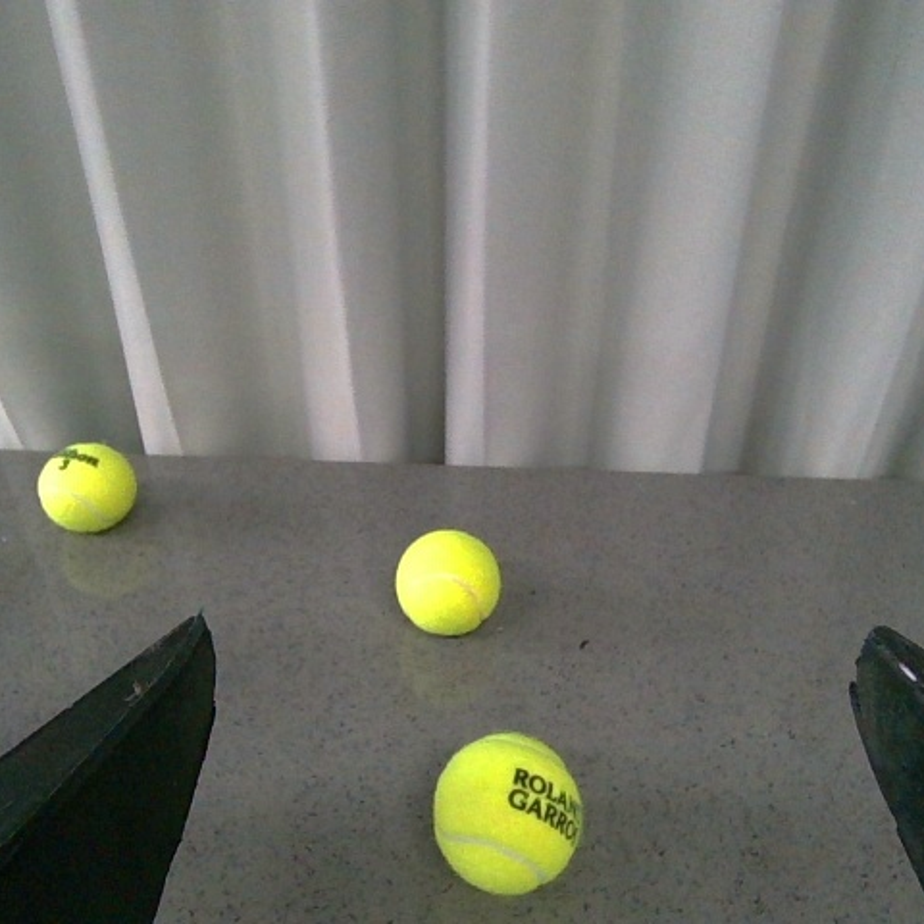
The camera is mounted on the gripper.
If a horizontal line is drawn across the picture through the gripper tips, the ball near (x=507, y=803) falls below it.
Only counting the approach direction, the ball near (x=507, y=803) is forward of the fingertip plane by 5.4 inches.
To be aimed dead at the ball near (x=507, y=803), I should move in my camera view down.
